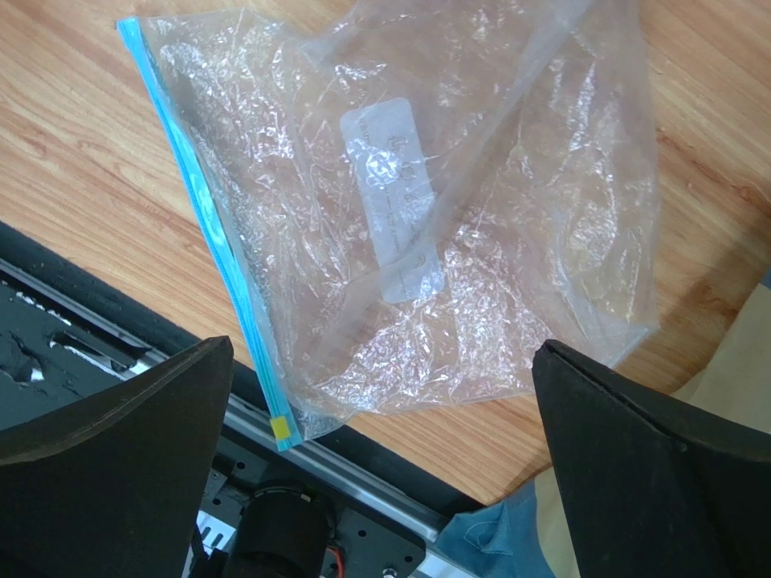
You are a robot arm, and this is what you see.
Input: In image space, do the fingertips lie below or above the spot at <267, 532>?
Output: In the photo, the fingertips are above the spot at <267, 532>.
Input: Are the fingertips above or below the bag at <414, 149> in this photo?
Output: In the photo, the fingertips are below the bag at <414, 149>.
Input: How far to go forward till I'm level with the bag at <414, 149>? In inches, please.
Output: Roughly 6.4 inches.
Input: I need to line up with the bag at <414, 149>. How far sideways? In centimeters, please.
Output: Estimate: 1.9 centimeters right.
